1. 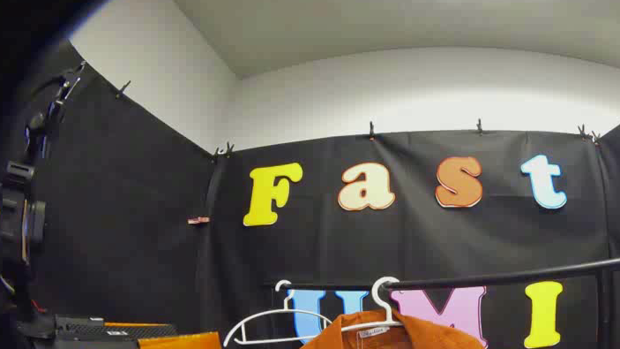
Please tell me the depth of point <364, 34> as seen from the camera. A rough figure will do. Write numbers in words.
two hundred six centimetres

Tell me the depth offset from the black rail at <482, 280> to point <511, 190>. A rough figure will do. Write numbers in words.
sixty centimetres

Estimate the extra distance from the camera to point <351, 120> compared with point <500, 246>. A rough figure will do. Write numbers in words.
ninety-four centimetres

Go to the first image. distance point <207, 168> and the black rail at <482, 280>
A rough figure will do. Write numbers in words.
one hundred thirty-six centimetres

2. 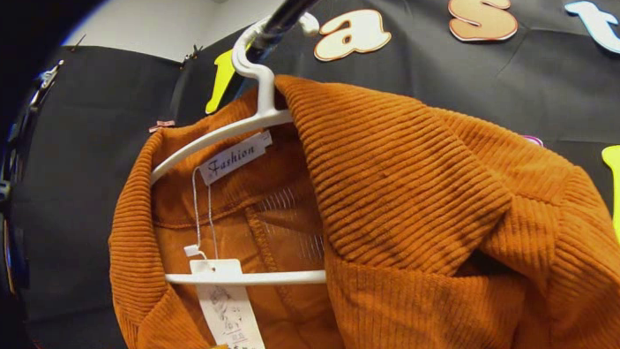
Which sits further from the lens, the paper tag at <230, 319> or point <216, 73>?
point <216, 73>

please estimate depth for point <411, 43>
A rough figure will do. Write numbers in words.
sixty-seven centimetres

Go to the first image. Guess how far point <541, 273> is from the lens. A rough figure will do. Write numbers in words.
twenty-four centimetres

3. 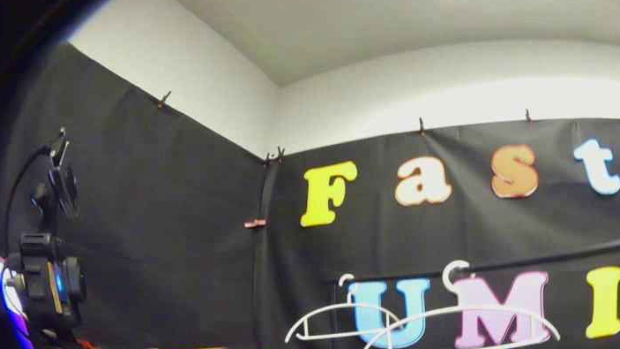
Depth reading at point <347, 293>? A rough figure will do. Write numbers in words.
ninety-nine centimetres

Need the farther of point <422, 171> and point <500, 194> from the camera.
point <422, 171>

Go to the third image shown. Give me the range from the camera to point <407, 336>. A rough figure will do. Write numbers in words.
seventy-nine centimetres

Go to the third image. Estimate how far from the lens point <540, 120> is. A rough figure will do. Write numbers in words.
ninety-four centimetres

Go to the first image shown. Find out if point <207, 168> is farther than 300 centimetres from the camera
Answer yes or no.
no

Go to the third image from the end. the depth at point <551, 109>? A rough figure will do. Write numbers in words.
one hundred thirty-six centimetres

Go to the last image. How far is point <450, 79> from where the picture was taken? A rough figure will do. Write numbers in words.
one hundred seventy-one centimetres

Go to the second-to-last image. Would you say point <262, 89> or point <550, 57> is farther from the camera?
point <550, 57>

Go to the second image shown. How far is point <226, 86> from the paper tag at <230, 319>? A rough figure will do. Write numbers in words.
ninety-four centimetres

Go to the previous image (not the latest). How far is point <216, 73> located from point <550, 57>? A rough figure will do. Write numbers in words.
one hundred eight centimetres

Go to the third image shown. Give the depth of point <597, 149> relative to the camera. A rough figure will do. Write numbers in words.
seventy-two centimetres

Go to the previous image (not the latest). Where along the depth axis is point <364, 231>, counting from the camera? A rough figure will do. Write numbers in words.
ten centimetres

